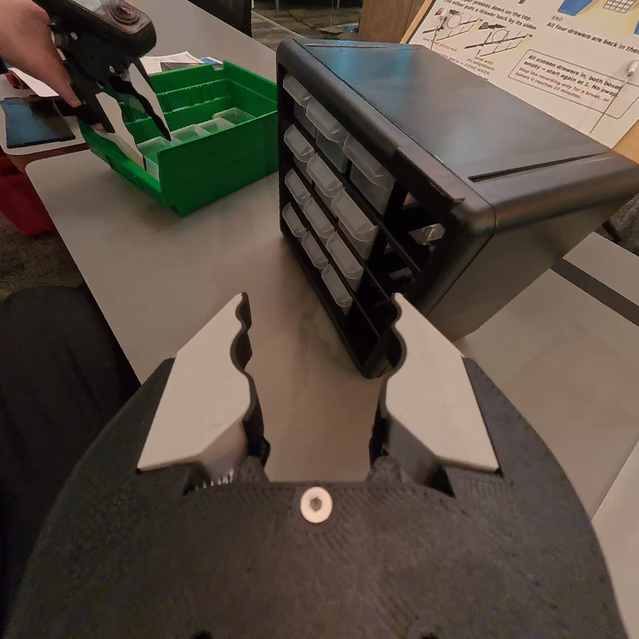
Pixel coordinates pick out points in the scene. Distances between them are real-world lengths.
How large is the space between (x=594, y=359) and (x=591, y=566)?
0.441m

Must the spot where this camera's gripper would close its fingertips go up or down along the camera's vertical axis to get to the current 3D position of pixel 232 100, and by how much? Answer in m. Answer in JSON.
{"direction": "up", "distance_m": 0.435}

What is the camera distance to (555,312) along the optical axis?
390 mm

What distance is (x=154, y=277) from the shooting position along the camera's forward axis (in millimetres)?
347

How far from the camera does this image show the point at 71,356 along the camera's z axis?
283 millimetres

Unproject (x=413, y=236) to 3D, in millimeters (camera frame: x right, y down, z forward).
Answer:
(68, -60, 194)

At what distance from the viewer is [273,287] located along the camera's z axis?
0.360 metres

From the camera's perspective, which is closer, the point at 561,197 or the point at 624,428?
the point at 561,197

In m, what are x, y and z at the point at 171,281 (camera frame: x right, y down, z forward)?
(-0.192, -0.049, 0.347)

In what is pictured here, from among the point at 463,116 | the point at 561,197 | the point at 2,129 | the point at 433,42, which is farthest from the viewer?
the point at 2,129

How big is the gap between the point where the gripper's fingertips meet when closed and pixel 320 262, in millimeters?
162

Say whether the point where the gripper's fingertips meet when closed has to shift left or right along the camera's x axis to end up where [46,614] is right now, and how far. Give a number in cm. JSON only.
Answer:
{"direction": "left", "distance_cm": 4.2}

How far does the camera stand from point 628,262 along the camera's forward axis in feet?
1.555

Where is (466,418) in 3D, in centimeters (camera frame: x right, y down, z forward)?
(3.8, 2.6, 7.0)

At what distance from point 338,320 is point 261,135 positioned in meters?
0.333

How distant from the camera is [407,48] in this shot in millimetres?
260

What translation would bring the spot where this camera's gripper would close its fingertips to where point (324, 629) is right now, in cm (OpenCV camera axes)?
(0.0, 5.7, -11.6)

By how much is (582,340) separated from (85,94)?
0.710 m

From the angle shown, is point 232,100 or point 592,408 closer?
point 592,408

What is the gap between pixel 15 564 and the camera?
196 millimetres

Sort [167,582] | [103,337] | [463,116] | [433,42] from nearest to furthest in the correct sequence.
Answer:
[167,582] < [463,116] < [103,337] < [433,42]

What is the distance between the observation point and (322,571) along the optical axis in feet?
0.137

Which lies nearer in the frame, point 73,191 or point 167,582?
point 167,582

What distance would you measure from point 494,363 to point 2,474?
49.9 cm

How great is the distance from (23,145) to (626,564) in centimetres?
95.0

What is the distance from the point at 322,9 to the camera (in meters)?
4.007

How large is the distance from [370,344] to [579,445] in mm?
253
